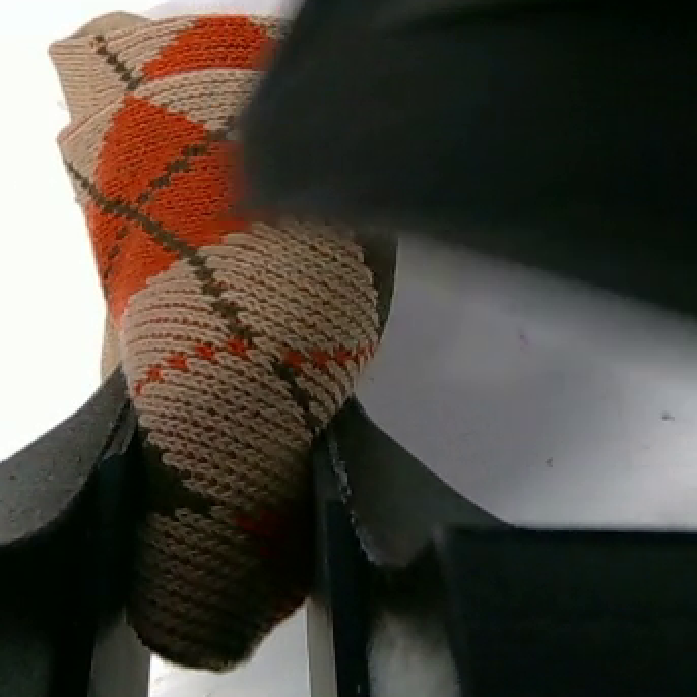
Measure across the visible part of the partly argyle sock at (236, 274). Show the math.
Actual size ≈ 8.9 cm
Opposite edges: (198, 17), (288, 613)
Size in pixels = √((288 − 198)² + (613 − 17)²) = 603 px
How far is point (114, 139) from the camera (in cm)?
12.7
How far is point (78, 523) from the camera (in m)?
0.07
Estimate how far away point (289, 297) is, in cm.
10.3
